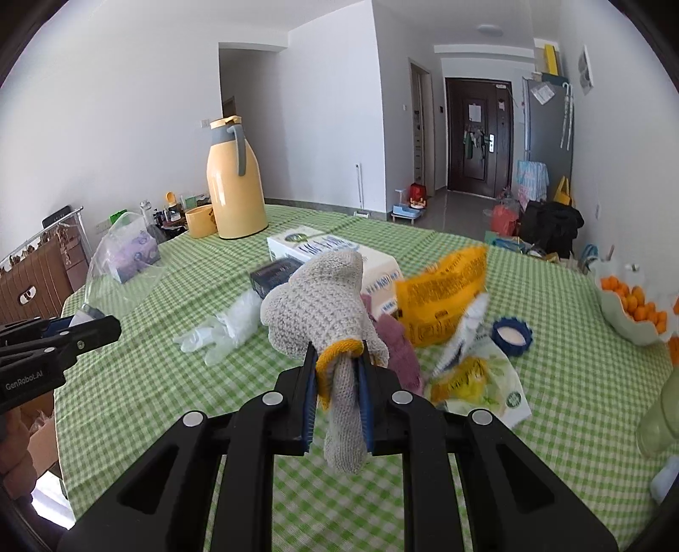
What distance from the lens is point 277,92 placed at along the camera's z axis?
9.650ft

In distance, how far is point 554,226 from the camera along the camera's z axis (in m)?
1.130

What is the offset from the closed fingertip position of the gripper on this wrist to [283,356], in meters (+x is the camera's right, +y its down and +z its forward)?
(-0.062, 0.049, 0.152)

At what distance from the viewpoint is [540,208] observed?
129.4cm

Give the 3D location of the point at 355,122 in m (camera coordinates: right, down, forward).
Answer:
(0.202, -1.773, 2.545)

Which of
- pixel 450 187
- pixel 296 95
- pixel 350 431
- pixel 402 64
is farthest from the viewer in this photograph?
pixel 450 187

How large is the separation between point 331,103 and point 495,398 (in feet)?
10.697

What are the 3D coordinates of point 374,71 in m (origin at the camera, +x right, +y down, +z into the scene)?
(0.390, -2.202, 2.082)

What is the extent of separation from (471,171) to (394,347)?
15.711 feet

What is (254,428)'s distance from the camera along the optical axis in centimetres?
6.1

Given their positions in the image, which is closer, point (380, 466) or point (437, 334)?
point (380, 466)

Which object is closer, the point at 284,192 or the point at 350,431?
the point at 350,431

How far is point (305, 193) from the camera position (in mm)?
3542

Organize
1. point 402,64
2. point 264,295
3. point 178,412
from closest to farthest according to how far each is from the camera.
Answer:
point 178,412
point 264,295
point 402,64

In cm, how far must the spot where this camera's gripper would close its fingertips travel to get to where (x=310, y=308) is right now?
3.1

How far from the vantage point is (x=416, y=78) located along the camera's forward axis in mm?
2805

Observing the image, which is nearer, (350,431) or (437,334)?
(350,431)

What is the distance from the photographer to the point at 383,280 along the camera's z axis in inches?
11.53

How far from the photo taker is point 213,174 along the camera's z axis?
55.4cm

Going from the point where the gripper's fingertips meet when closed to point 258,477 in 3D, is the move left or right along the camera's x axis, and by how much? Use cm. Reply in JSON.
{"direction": "left", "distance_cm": 1.9}

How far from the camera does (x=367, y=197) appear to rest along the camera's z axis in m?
2.961

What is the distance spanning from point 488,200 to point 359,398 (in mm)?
4635

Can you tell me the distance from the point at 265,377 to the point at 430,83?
4.410 metres

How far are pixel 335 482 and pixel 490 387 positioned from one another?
16.0 centimetres

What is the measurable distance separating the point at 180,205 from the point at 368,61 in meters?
2.435

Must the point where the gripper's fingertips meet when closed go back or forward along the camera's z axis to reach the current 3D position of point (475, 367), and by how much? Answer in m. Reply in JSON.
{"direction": "forward", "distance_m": 0.093}

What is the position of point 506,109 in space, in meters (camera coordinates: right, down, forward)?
(2.800, -2.818, 2.937)
